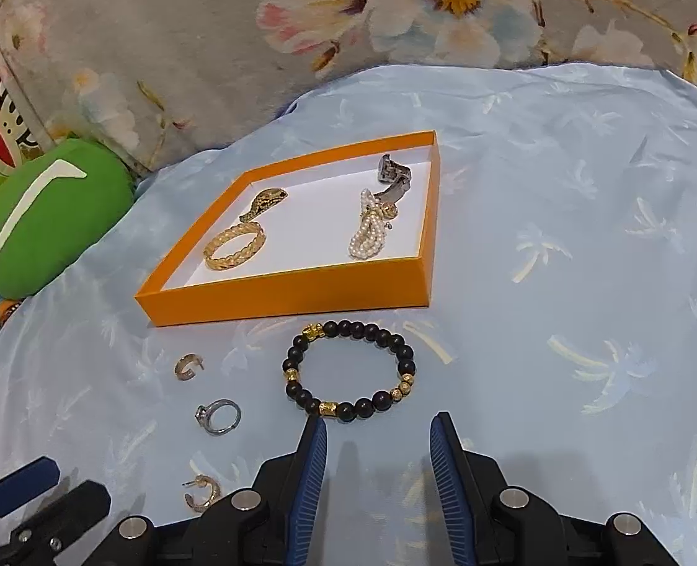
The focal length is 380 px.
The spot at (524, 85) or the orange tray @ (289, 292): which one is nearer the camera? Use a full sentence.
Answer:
For the spot at (524, 85) versus the orange tray @ (289, 292), closer to the camera is the orange tray @ (289, 292).
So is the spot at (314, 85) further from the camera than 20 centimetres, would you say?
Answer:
yes
